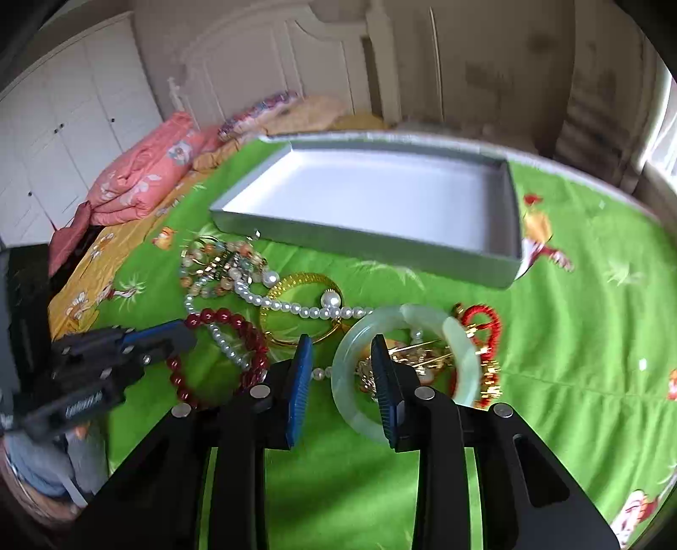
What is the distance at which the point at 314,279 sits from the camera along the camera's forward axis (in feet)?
0.65

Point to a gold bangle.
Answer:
(292, 281)

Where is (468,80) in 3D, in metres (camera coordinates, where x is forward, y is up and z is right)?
(0.654, 0.725, 0.465)

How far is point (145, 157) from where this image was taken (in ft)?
2.48

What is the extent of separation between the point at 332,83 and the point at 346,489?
3.991ft

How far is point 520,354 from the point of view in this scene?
13.0 centimetres

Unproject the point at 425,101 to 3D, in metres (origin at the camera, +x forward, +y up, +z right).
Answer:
(0.796, 0.689, 0.325)

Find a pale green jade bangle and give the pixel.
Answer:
[406,315]

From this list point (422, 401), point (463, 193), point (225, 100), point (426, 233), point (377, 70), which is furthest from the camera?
point (225, 100)

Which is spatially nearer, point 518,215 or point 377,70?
point 518,215

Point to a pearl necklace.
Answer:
[296,309]

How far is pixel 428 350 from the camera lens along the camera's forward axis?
0.14 m

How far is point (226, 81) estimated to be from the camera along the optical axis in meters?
1.03

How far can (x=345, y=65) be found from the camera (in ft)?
2.58

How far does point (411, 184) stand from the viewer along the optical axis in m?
0.26

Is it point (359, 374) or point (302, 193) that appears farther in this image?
point (302, 193)

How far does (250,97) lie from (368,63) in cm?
68.2

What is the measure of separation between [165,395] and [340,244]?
18.5 cm

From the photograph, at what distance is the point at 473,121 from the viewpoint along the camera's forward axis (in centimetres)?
77.0

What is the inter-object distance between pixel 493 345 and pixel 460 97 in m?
1.00

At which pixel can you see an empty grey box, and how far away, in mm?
(364, 246), 192 mm
